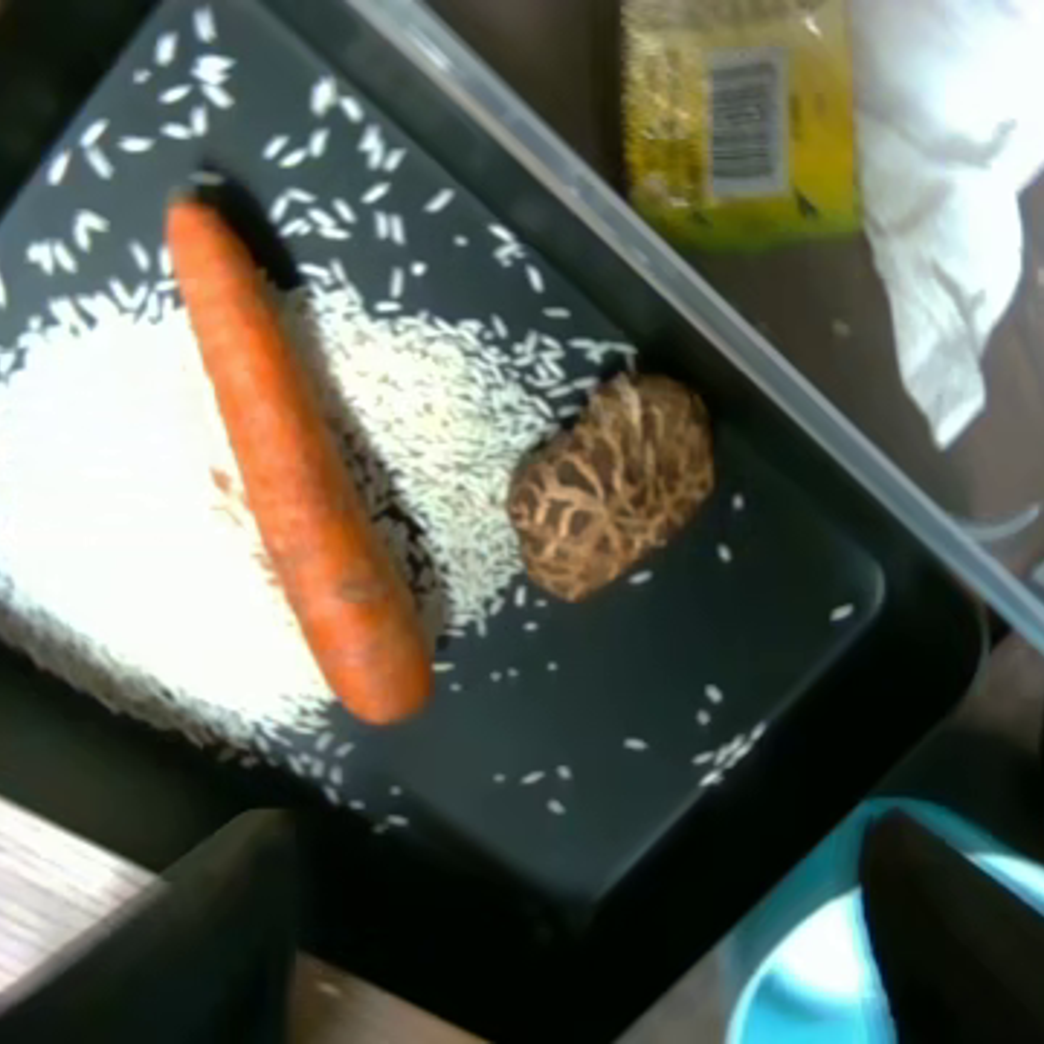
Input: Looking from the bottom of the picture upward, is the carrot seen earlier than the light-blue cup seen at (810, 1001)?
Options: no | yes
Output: no
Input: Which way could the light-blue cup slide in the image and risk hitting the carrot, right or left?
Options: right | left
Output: left
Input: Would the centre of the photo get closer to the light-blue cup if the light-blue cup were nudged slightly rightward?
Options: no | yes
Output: no
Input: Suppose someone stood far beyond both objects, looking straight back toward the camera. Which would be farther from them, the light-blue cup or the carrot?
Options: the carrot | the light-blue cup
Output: the carrot
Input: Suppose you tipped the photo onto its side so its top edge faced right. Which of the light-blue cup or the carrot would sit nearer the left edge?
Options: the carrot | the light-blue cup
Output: the light-blue cup
